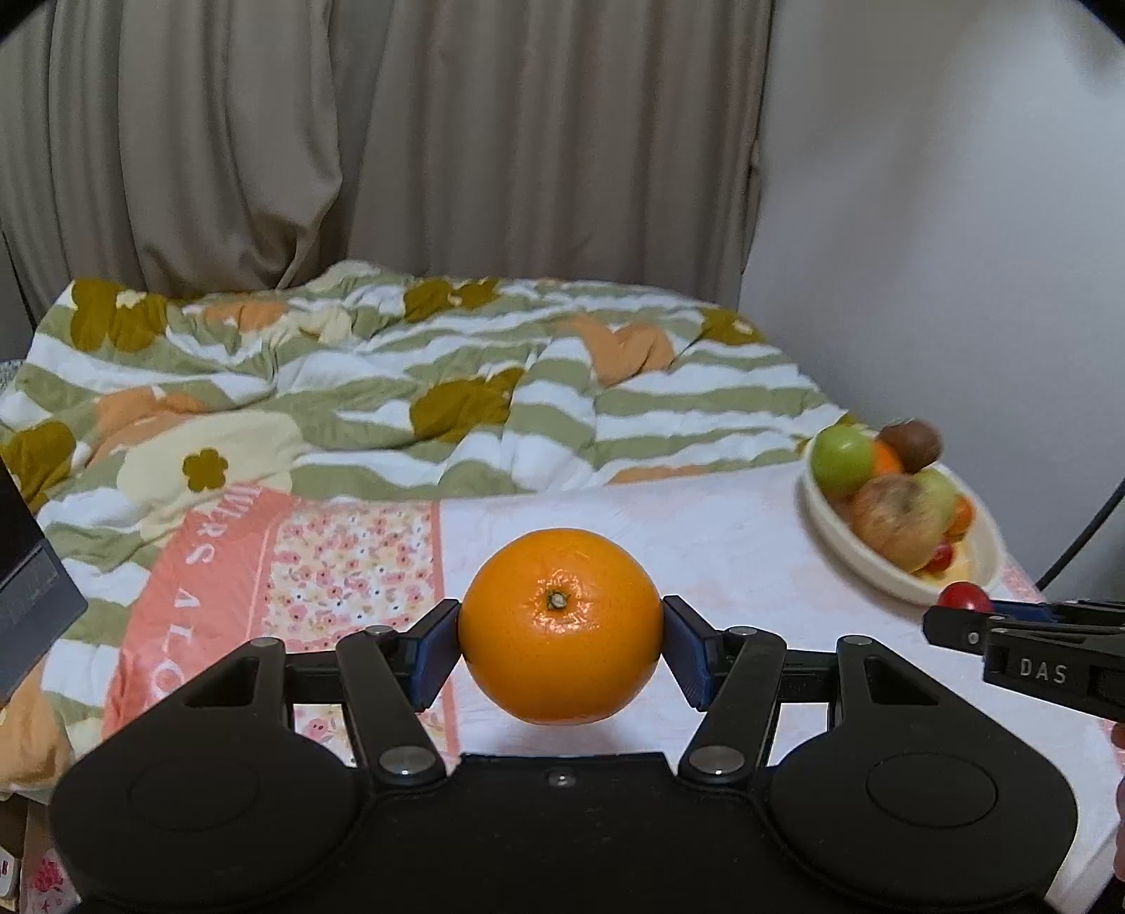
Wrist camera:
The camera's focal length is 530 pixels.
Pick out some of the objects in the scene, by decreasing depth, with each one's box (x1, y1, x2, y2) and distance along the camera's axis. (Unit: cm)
- striped floral blanket: [0, 262, 842, 785], 61.1 cm
- brown round fruit: [877, 419, 943, 473], 37.0 cm
- green apple: [810, 425, 875, 496], 34.3 cm
- white bowl: [800, 442, 1005, 607], 34.2 cm
- green apple: [914, 467, 959, 526], 33.9 cm
- brown round fruit: [851, 475, 946, 572], 30.0 cm

